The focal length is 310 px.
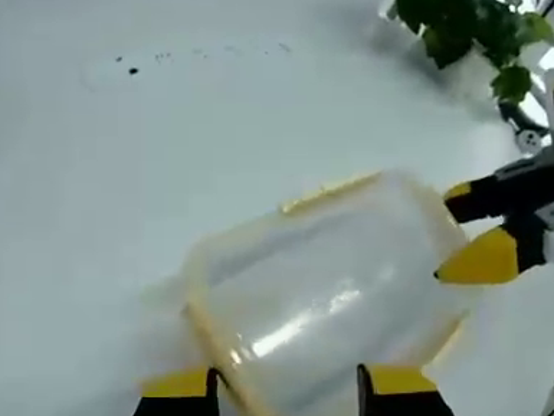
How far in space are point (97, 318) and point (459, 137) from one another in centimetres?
53.9

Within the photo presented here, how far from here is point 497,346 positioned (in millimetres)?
242

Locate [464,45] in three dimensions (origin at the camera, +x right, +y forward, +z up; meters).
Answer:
(0.342, 0.432, 0.311)

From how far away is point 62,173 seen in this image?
20.5 centimetres

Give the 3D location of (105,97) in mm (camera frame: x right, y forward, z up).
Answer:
(-172, 258, 113)

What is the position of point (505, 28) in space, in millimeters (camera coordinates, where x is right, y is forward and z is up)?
(413, 369, 343)

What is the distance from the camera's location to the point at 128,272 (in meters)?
0.186

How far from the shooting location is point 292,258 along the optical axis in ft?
0.732

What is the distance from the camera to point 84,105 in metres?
0.245

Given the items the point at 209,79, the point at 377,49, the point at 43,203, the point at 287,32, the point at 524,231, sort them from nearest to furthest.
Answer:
the point at 524,231, the point at 43,203, the point at 209,79, the point at 287,32, the point at 377,49

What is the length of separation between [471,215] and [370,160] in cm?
14.1

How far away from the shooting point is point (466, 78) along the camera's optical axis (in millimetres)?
464

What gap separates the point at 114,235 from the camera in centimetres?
19.6

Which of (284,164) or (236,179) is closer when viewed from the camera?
(236,179)

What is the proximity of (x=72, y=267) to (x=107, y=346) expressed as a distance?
6.0 centimetres

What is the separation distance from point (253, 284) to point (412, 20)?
0.609 meters

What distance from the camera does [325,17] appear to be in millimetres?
522

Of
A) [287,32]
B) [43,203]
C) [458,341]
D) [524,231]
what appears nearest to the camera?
[524,231]

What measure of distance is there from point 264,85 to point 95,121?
0.615ft

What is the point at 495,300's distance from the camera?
275 mm

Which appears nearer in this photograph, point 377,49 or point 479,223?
point 479,223

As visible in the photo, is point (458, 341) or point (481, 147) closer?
point (458, 341)

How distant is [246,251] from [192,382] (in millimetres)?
133
